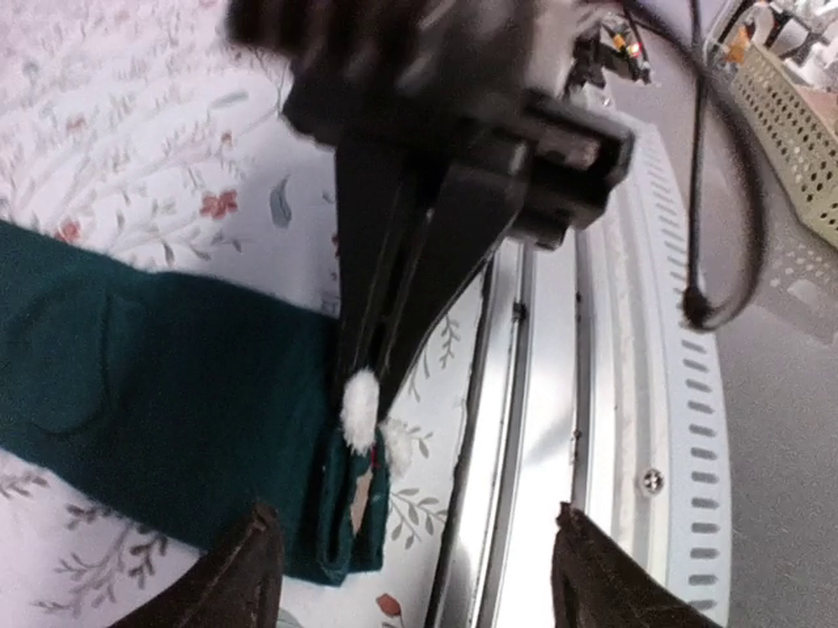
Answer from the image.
Would a coin placed midway between the metal rail at (629, 393) and the socks at (157, 393) be on the right of the socks at (157, 393) in the photo? Return JSON. Answer: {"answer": "yes"}
If the metal rail at (629, 393) drifted to the left in the image, would it gain clearance from the socks at (157, 393)? Return JSON. Answer: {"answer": "no"}
